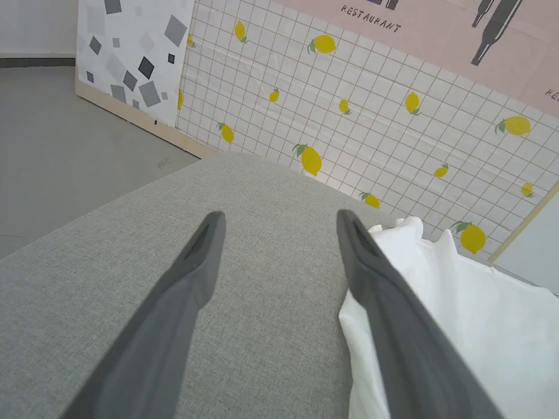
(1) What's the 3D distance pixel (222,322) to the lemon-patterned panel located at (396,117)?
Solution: That's roughly 86.1 cm.
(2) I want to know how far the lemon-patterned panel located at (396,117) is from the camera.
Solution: Depth: 88.7 cm.
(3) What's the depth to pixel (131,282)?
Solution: 23.5 cm or so.
